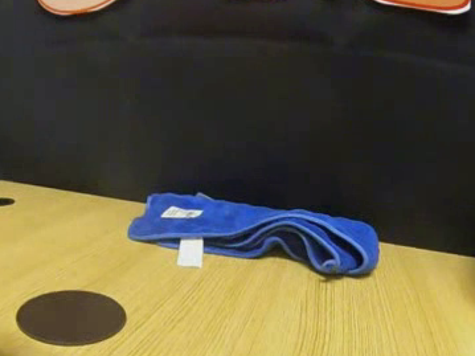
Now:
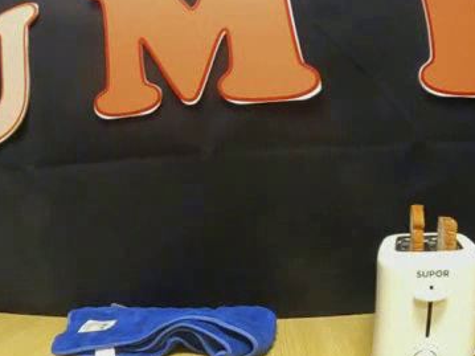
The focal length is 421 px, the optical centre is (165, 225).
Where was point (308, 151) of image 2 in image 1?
[448, 67]
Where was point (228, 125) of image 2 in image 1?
[365, 22]
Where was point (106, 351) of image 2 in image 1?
[193, 241]
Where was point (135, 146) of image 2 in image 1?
[258, 27]
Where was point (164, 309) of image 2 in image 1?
[258, 207]
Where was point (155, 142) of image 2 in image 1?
[281, 26]
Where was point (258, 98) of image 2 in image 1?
[402, 2]
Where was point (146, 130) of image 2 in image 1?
[272, 12]
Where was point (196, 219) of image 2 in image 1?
[316, 115]
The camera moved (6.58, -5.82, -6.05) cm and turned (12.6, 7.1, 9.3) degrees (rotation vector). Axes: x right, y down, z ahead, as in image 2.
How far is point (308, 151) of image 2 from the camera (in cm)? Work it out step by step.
Match in image 1: (448, 67)
Lens distortion: too large to triangulate
Depth: about 53.4 cm
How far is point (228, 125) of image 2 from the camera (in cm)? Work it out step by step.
Match in image 1: (365, 22)
Lens distortion: too large to triangulate
Depth: about 56.3 cm
